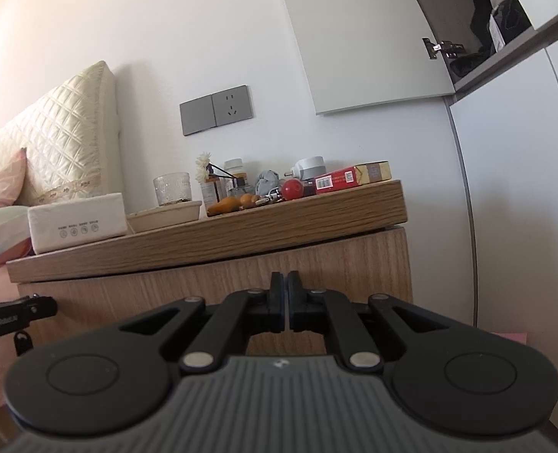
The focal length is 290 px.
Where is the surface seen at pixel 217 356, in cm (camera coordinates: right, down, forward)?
(-1.4, 3.0, 5.9)

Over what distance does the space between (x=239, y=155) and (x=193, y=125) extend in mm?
139

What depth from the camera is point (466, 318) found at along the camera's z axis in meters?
0.609

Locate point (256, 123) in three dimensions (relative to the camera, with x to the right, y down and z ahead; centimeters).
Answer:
(-5.2, -23.0, 60.8)

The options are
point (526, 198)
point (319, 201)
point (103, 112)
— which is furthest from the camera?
point (103, 112)

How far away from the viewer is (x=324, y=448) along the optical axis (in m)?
0.034

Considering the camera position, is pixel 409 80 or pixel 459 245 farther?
pixel 459 245

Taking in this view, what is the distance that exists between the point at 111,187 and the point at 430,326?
681 millimetres

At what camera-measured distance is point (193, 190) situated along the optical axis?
0.631 meters

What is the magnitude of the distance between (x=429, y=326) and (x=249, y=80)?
652mm

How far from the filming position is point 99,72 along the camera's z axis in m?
0.554

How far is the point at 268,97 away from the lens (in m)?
0.598

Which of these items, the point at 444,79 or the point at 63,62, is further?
the point at 63,62

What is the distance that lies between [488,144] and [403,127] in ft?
0.663

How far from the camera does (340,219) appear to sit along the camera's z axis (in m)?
0.157

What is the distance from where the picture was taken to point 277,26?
1.876ft

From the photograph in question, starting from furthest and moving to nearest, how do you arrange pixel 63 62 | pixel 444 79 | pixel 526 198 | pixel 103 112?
pixel 63 62 → pixel 103 112 → pixel 444 79 → pixel 526 198

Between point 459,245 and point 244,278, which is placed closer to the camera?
point 244,278

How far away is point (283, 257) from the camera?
166 millimetres

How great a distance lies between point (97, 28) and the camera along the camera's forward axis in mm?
614

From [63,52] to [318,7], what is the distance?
863 millimetres

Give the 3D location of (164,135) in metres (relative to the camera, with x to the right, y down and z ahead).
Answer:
(-0.281, -0.220, 0.633)

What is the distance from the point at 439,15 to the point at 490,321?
0.774 meters
